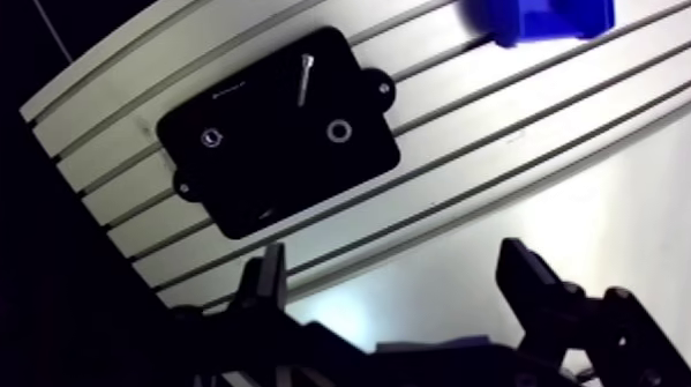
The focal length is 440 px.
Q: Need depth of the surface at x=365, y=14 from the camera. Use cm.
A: 38.0 cm
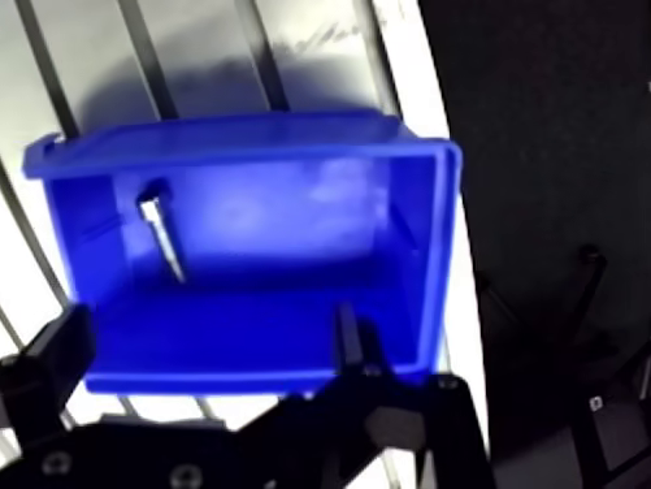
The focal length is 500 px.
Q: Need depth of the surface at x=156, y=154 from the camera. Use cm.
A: 16.3 cm
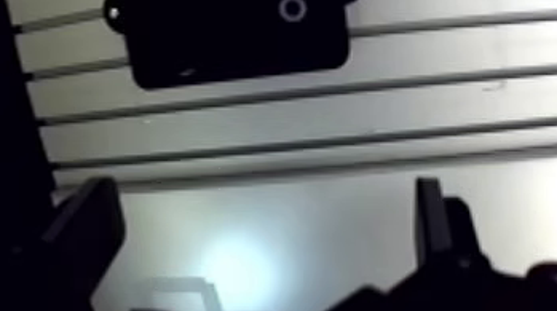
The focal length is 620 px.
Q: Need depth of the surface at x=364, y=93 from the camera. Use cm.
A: 54.1 cm
